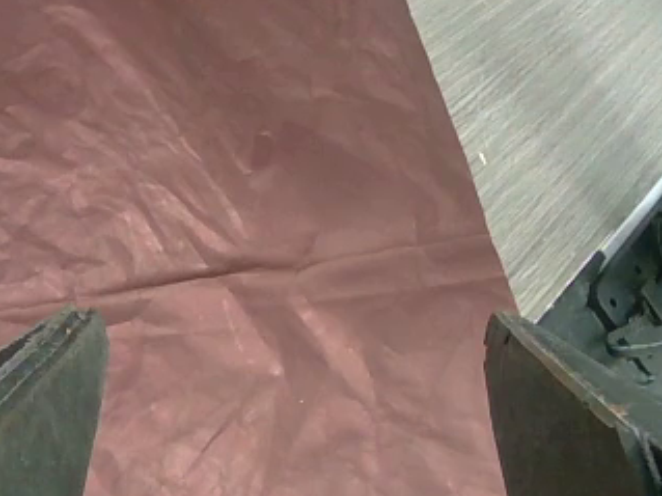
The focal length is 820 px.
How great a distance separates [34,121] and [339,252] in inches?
6.49

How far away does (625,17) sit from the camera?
0.66 meters

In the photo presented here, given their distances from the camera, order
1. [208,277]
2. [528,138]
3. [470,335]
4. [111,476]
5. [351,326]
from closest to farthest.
[111,476], [208,277], [351,326], [470,335], [528,138]

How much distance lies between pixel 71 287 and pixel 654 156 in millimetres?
453

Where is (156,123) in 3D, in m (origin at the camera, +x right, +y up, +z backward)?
(-0.086, 0.061, -0.397)

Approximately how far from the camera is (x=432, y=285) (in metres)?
0.46

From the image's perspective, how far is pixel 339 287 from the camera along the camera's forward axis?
42.4cm

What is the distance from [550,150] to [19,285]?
1.183ft

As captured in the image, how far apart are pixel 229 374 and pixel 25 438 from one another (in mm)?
273

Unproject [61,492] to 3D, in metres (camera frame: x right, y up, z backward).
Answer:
(-0.041, -0.037, -0.122)

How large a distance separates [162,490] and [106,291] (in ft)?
0.29

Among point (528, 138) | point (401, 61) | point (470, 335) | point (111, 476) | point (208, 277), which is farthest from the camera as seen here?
point (528, 138)

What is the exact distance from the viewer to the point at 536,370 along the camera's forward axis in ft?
0.39

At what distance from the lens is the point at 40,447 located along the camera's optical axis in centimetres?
11.1

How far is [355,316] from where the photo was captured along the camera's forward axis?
42.4 centimetres

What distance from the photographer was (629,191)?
58.4cm

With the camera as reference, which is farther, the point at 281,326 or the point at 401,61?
the point at 401,61

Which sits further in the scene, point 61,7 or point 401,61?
point 401,61

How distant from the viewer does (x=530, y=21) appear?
586mm

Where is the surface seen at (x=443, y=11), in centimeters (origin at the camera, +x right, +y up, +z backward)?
(7.4, 15.7, -53.7)

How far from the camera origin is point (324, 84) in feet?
1.51

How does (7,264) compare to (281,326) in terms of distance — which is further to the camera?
(281,326)

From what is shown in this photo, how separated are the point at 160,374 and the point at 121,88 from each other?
0.458ft
